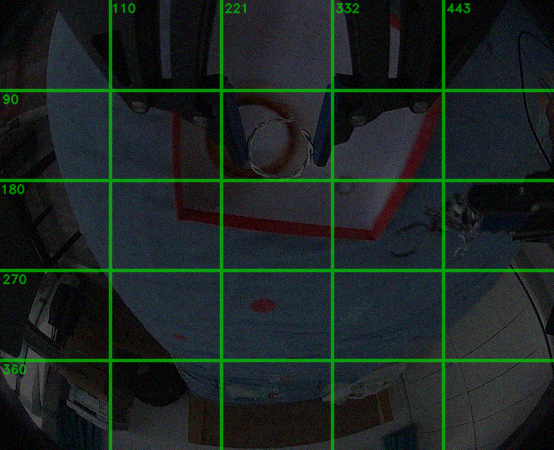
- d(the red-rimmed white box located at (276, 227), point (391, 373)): 58.7 inches
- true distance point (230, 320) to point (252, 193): 11.6 inches
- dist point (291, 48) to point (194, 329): 20.8 inches
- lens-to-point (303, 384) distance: 35.1 inches
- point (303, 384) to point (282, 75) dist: 50.5 inches
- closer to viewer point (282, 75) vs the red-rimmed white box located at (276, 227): point (282, 75)
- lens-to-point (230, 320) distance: 14.9 inches
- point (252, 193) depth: 8.1 inches
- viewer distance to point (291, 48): 5.1 inches
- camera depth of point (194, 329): 16.3 inches
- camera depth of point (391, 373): 38.4 inches
